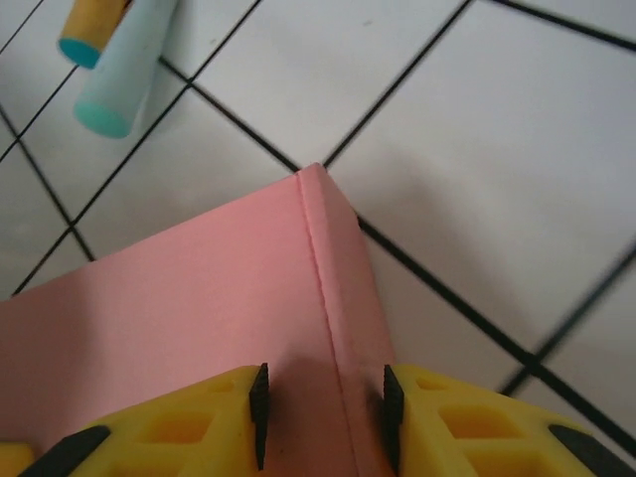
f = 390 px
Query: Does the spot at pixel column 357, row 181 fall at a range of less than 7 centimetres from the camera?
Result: no
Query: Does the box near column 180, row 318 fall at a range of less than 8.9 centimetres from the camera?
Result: no
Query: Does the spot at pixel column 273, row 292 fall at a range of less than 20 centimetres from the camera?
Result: yes
